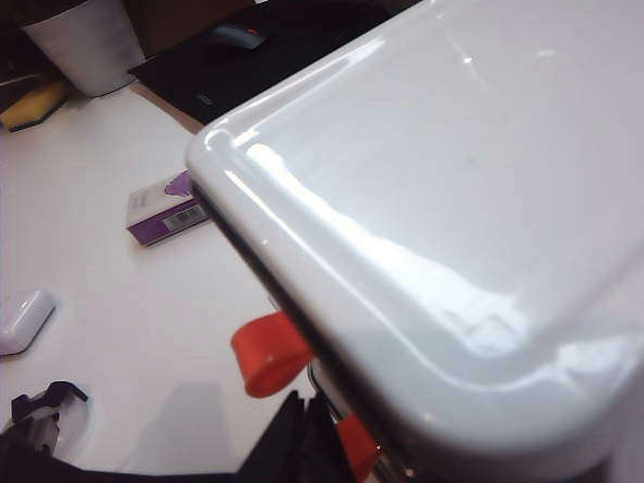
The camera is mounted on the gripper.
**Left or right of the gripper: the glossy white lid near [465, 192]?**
Right

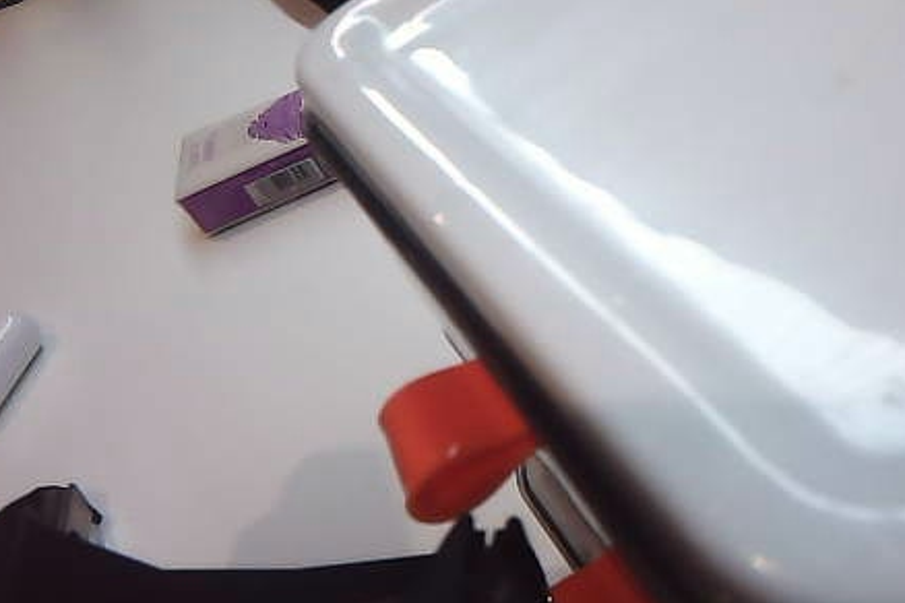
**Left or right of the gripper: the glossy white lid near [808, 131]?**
Right

